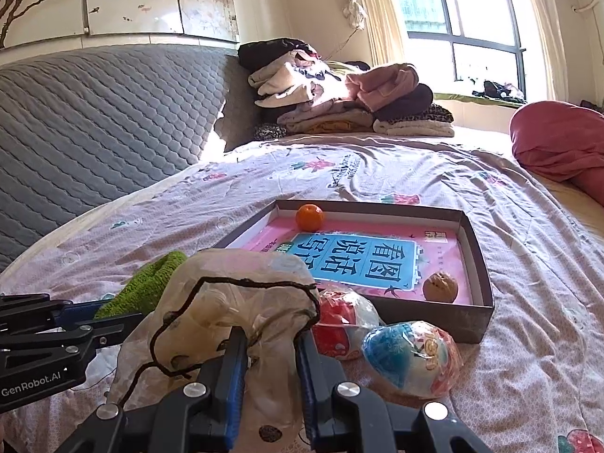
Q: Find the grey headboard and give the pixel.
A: (x=64, y=137)
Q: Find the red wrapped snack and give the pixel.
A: (x=339, y=324)
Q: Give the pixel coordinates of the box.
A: (x=475, y=253)
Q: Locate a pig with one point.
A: pig not visible
